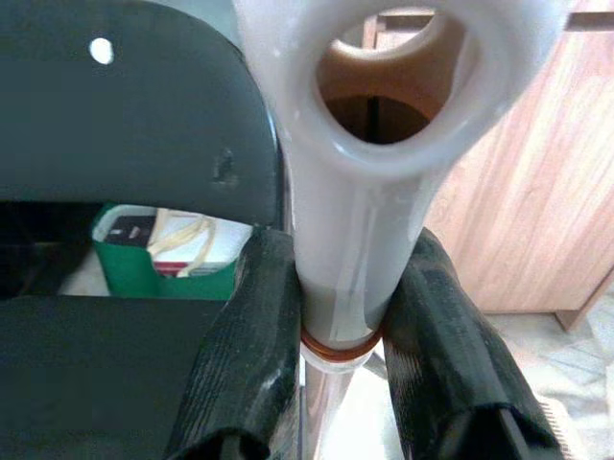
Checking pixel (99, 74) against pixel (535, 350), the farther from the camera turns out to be pixel (535, 350).
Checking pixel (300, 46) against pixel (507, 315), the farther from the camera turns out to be pixel (507, 315).
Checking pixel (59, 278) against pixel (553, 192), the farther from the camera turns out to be pixel (59, 278).
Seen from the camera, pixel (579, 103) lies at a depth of 57.5 centimetres.
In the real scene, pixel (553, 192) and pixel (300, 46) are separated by 75.8 centimetres, point to point.
